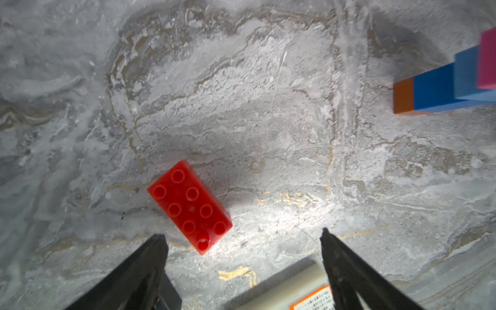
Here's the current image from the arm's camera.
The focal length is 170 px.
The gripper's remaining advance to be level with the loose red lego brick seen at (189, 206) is 3.4 cm.
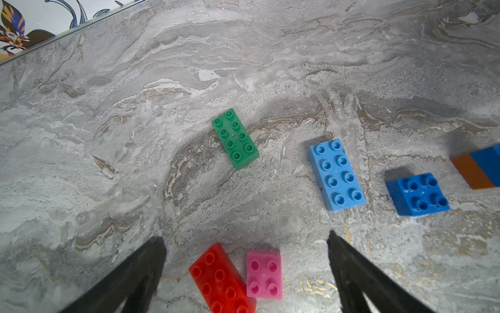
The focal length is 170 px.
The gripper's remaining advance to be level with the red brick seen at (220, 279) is 2.9 cm.
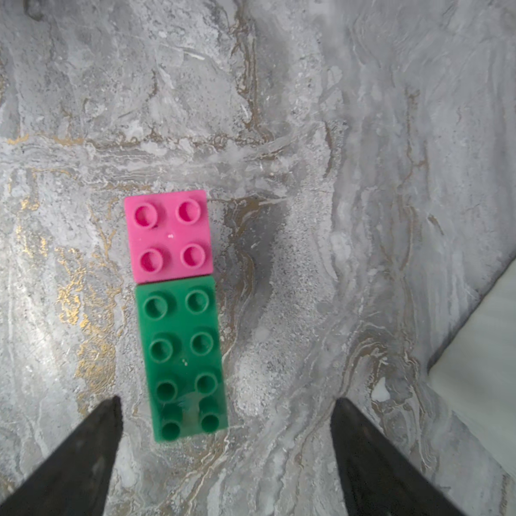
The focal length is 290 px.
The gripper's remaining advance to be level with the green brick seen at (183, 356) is 2.5 cm.
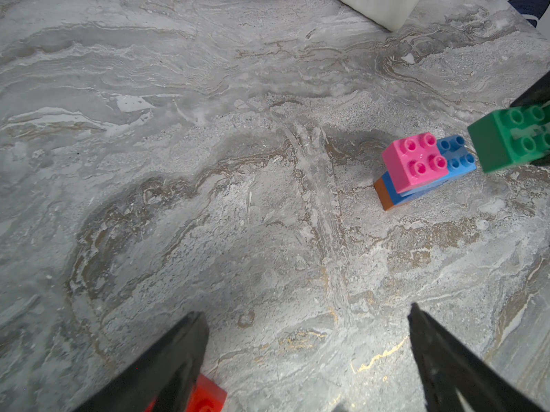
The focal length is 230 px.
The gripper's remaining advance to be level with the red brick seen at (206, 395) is 2.2 cm.
